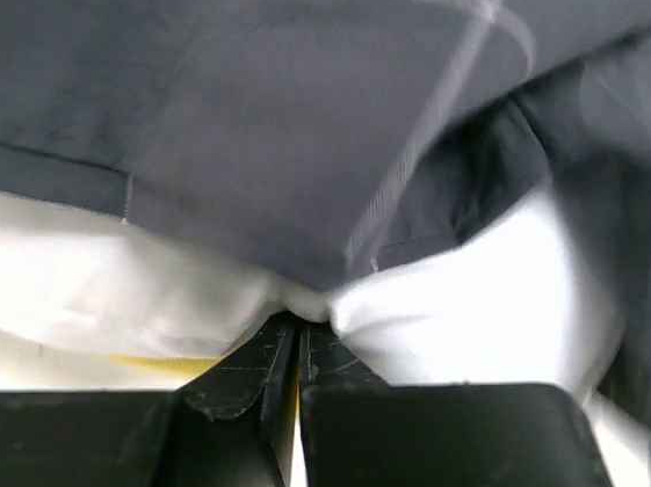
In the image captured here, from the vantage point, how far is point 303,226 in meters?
0.126

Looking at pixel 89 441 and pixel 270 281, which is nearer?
pixel 89 441

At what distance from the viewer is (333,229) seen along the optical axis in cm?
12.8

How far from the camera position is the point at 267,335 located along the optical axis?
0.353ft

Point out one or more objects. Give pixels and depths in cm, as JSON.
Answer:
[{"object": "pillowcase", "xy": [290, 128], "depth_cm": 12.4}]

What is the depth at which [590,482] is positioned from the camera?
0.028 m

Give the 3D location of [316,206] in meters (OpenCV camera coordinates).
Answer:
(-0.003, -0.010, 0.126)

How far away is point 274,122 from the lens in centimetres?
12.4

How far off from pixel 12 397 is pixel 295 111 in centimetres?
10.4

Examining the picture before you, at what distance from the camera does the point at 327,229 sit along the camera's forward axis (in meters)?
0.127

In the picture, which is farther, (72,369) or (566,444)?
(72,369)

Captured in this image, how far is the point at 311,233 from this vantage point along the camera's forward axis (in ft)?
0.416

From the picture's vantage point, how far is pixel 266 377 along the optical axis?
0.084 meters

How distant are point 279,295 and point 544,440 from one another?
0.105 metres

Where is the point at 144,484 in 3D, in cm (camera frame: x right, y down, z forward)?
(-1.3, 1.7, 3.1)

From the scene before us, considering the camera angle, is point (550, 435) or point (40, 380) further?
point (40, 380)

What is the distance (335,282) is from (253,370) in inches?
1.89

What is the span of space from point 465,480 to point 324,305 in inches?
4.00
